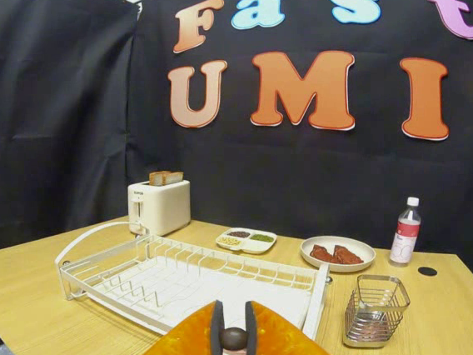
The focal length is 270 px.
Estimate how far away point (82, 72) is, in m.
0.97
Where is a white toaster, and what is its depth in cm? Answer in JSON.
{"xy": [159, 204], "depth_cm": 71.0}
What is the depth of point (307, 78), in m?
0.80
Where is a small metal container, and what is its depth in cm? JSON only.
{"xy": [362, 333], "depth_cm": 28.9}
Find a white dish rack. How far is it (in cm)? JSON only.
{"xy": [155, 277], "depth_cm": 49.3}
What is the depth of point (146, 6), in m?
1.11
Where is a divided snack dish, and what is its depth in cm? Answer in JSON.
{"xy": [241, 244], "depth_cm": 70.3}
